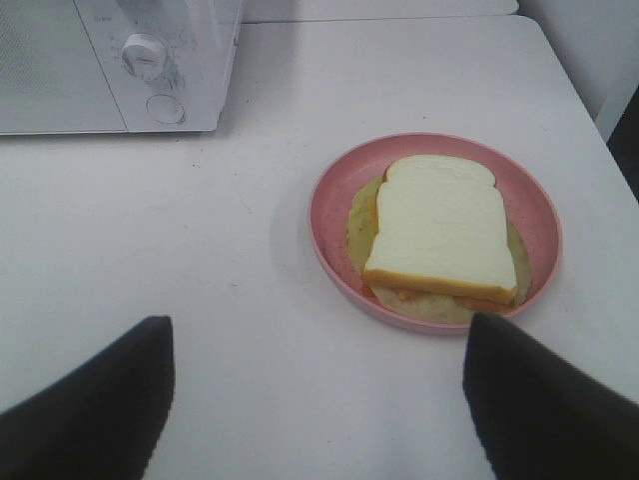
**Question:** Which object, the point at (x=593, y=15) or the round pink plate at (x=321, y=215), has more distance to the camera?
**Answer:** My answer is the point at (x=593, y=15).

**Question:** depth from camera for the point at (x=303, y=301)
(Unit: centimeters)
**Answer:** I'd estimate 40.0 cm.

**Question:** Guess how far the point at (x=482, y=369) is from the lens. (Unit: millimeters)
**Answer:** About 110 mm.

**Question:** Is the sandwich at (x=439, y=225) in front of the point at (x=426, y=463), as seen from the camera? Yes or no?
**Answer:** no

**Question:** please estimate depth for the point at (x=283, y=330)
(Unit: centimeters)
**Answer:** Approximately 38.3 cm.

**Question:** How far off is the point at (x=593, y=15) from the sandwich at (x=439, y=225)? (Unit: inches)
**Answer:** About 14.5 in apart.

